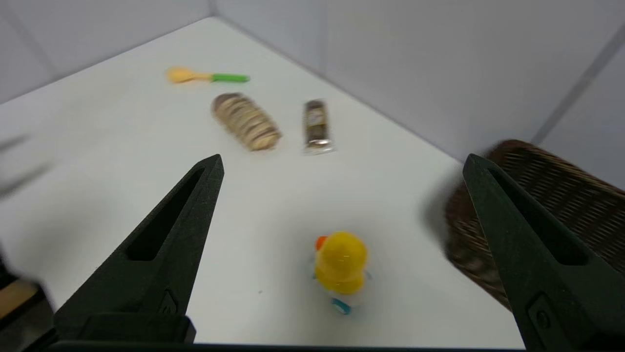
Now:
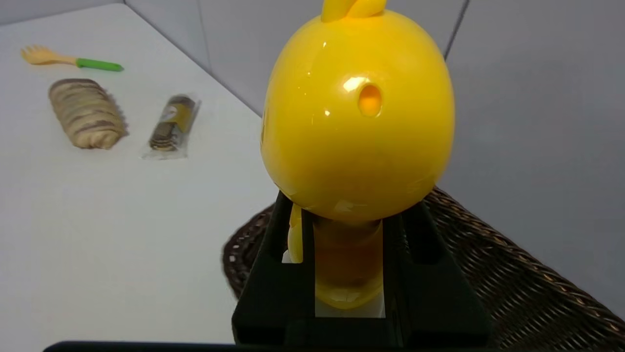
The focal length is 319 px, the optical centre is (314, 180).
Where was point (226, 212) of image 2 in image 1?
[383, 191]
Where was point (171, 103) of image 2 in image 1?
[311, 108]
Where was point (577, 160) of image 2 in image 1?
out of view
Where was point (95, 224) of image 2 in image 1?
[292, 208]
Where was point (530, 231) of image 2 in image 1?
out of view
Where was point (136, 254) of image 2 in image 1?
[332, 228]
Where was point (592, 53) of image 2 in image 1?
out of view
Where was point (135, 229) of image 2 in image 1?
[322, 210]
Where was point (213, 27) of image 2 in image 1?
[336, 38]
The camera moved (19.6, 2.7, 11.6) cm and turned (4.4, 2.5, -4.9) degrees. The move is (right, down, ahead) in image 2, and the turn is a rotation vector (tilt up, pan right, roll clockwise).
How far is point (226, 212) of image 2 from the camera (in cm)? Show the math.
Match in image 1: (383, 191)
Lens distortion: small
Without the rotation = (383, 191) rotated by (-4.4, -2.5, 4.9) degrees = (367, 221)
Shift in x = 367 − 226 = 141 px
Pixels from centre = 367 − 314 = 53 px
Depth = (focal length × move right − pixels from centre × move ahead) ÷ shift = (319 × 19.6 − 53 × 11.6) ÷ 141 = (6252.4 − 614.8) ÷ 141 = 5637.6 ÷ 141 = 40.0 cm
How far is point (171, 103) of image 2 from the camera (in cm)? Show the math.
Match in image 1: (311, 108)
Lens distortion: small
Without the rotation = (311, 108) rotated by (-4.4, -2.5, 4.9) degrees = (302, 133)
Shift in x = 302 − 171 = 131 px
Pixels from centre = 302 − 314 = -12 px
Depth = (focal length × move right − pixels from centre × move ahead) ÷ shift = (319 × 19.6 − (-12) × 11.6) ÷ 131 = (6252.4 − (-139.2)) ÷ 131 = 6391.6 ÷ 131 = 48.8 cm
